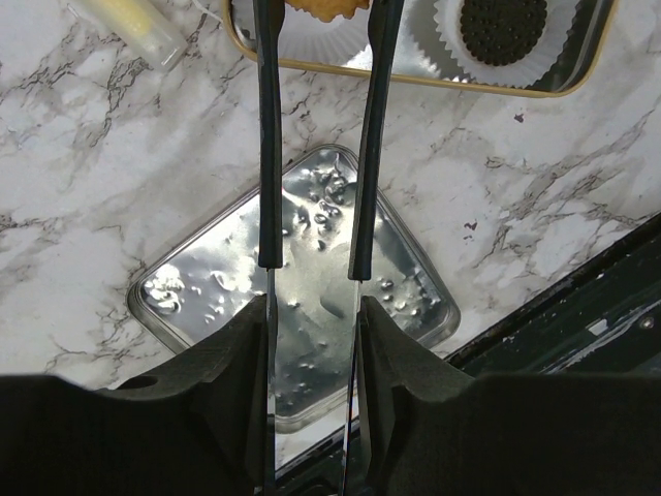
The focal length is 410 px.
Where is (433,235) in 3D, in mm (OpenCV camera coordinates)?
(72, -13, 294)

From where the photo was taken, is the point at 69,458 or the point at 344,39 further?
the point at 344,39

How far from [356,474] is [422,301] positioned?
182 mm

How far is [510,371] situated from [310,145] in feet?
0.88

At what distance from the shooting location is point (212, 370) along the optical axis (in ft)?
0.26

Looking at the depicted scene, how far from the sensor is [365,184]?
12.1 centimetres

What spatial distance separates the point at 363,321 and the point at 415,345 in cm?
2.7

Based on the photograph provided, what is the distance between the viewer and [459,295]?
1.048ft

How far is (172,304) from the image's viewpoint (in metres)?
0.29

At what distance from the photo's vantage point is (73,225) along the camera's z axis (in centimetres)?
25.5

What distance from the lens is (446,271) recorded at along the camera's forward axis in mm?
309

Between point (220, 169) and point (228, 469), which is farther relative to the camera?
point (220, 169)

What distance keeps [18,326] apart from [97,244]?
8.8 cm

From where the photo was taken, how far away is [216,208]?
263mm

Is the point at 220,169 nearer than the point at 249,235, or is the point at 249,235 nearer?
the point at 220,169

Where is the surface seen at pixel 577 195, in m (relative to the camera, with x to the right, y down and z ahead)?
(0.180, -0.042, 0.296)

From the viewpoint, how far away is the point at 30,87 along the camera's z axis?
21.9 cm

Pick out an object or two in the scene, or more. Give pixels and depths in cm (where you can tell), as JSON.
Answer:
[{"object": "cream stick", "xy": [129, 26], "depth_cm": 20.2}, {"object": "tan cookie", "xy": [328, 8]}]
